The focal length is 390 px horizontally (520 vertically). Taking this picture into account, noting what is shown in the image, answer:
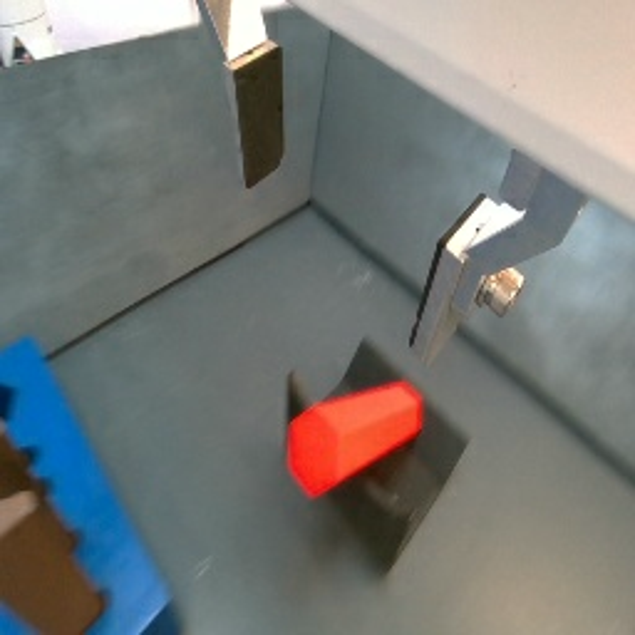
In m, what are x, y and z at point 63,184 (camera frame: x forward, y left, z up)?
(0.395, 0.253, 0.104)

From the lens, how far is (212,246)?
1.580 ft

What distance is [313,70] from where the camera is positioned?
0.572 metres

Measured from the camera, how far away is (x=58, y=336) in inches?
15.33

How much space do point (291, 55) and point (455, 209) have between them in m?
0.285

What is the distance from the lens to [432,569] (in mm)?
305

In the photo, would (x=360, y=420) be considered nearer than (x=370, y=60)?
Yes

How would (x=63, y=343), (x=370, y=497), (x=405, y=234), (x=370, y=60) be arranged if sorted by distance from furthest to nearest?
(x=370, y=60), (x=405, y=234), (x=63, y=343), (x=370, y=497)

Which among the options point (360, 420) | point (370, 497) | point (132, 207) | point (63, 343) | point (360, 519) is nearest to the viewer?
point (360, 420)

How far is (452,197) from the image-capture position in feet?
1.541

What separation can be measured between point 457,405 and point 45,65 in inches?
19.39

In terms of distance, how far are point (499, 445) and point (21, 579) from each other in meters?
0.371

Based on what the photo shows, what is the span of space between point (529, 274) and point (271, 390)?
0.293 m

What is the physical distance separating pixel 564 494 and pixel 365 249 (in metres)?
0.299

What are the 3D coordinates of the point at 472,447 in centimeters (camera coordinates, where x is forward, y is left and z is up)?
(36.9, -15.5, -9.1)

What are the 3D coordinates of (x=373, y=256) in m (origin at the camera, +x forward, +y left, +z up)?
(0.513, -0.084, 0.063)

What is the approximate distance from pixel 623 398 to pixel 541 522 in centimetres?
13.1

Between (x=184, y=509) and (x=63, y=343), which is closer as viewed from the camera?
(x=184, y=509)

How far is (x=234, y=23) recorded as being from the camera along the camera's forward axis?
12.4cm

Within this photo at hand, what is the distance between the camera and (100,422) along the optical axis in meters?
0.355

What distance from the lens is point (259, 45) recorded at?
129mm

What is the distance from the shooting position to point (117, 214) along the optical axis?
0.423 m

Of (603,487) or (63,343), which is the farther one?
(63,343)
